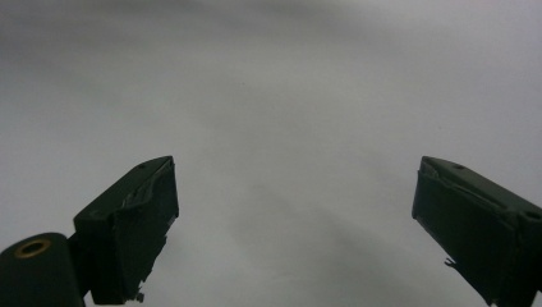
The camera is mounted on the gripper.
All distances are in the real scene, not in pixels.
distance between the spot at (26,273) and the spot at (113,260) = 0.014 m.
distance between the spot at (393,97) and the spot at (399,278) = 0.102 m.
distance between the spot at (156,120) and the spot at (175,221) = 0.060 m.
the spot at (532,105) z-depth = 0.168 m.
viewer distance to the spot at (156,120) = 0.154 m.
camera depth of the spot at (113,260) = 0.061 m.
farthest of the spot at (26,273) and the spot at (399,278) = The spot at (399,278).
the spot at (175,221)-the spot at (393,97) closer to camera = The spot at (175,221).
